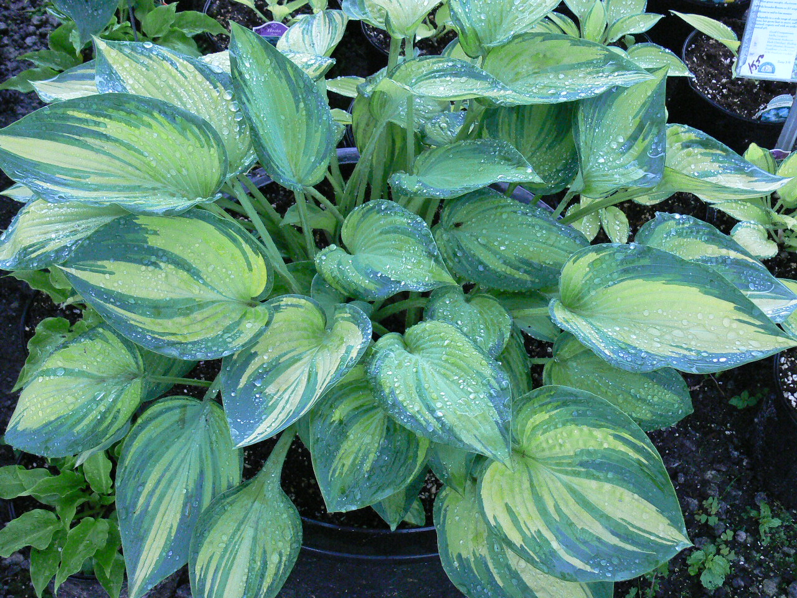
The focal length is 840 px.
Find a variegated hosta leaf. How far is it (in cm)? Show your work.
Position in the image: (583, 491)
Edge pixels: (512, 421), (657, 564)
Span in pixels = √((657 − 512)² + (564 − 421)²) = 204 px
Actual span ≈ 16.0 cm
Depth = focal length × actual span / span in pixels = 840 × 16.0 / 204 = 65.9 cm
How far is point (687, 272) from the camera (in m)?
0.663
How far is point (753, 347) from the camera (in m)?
0.642
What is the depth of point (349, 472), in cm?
68.1
